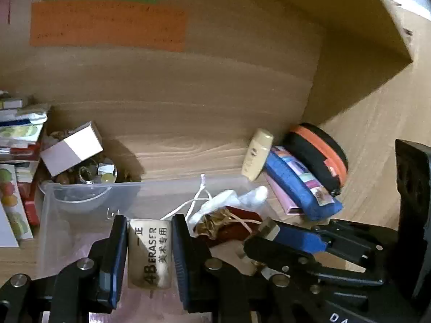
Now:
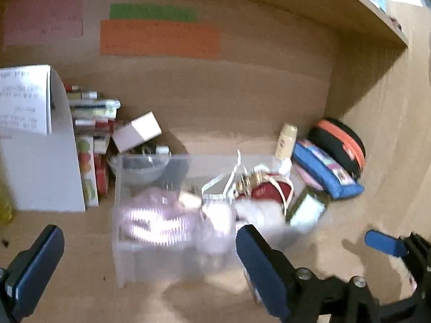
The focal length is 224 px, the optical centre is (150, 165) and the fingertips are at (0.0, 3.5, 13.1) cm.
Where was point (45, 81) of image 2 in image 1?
out of view
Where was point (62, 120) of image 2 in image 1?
out of view
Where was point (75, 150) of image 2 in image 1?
out of view
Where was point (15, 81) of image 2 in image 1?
out of view
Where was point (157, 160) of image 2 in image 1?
[98, 186]
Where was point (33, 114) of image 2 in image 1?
out of view
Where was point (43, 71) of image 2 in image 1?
out of view
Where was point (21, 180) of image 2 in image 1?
out of view
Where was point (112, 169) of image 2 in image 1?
[45, 195]
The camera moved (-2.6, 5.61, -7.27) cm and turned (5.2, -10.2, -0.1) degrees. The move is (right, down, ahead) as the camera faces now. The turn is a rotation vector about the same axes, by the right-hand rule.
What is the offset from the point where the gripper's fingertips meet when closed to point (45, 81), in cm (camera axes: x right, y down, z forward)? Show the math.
In image 1: out of view, so can't triangulate
Estimated depth ≈ 18.4 cm
Right of the camera ≈ -9.9 cm
Down from the camera ≈ -7.9 cm
From the fingertips = (right, down, depth) − fingertips = (-9.9, -7.9, 18.4) − (0.0, 3.5, 13.1) = (-9.9, -11.4, 5.3) cm
Between the fingers? no
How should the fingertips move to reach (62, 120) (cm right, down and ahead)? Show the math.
In image 1: out of view, so can't triangulate
Estimated depth ≈ 24.8 cm
Right of the camera ≈ -10.5 cm
Down from the camera ≈ -5.3 cm
From the fingertips = (right, down, depth) − fingertips = (-10.5, -5.3, 24.8) − (0.0, 3.5, 13.1) = (-10.5, -8.8, 11.7) cm
Between the fingers? no
